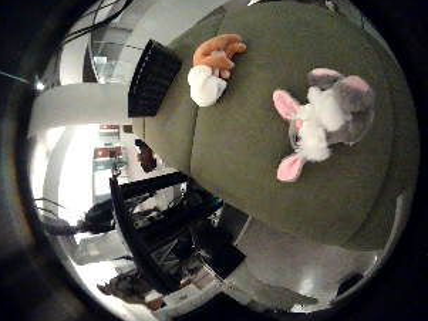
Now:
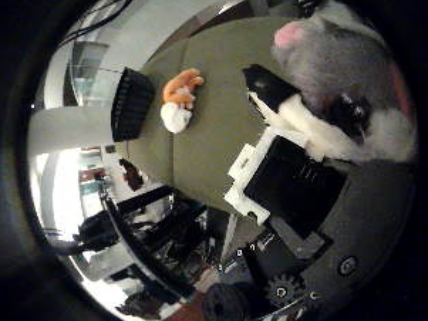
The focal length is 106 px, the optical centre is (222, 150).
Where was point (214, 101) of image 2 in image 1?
[256, 72]
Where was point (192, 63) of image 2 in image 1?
[231, 31]
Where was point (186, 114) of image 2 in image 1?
[221, 83]
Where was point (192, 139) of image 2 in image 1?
[223, 117]
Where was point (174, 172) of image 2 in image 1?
[192, 156]
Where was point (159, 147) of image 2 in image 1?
[179, 125]
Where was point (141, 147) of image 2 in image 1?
[158, 125]
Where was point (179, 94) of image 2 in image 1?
[215, 57]
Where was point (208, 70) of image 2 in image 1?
[249, 41]
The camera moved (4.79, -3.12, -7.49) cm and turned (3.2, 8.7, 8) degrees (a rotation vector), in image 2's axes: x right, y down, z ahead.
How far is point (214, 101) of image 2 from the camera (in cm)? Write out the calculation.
Match in image 1: (256, 72)
Lens distortion: too large to triangulate
Depth ≈ 30.4 cm
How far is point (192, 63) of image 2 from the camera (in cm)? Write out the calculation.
Match in image 1: (231, 31)
Lens distortion: too large to triangulate
Depth ≈ 32.5 cm
